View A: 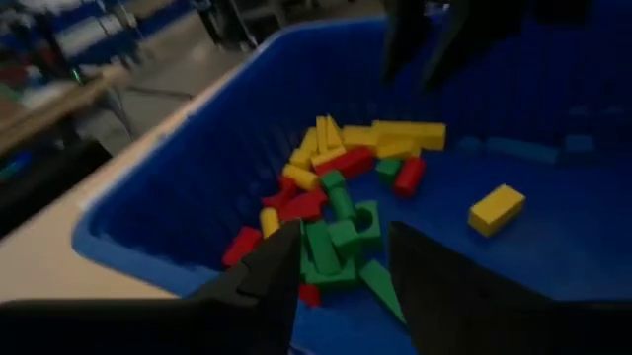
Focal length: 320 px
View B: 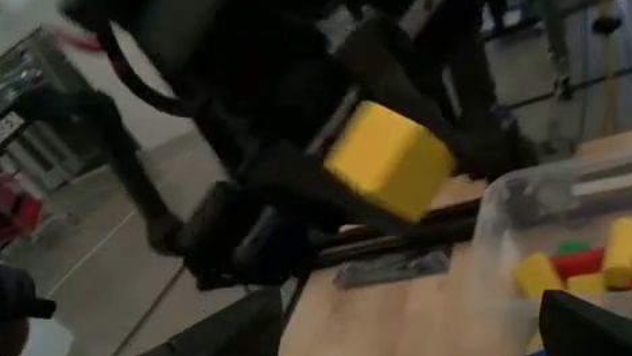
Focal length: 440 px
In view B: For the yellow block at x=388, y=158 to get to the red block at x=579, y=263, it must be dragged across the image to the right.
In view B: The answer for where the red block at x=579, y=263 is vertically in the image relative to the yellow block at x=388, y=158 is down.
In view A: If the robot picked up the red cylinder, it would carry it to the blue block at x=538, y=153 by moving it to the right in the frame.
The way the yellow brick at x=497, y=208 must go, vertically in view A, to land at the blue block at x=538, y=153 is up.
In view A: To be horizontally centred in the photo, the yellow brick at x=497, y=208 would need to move left.
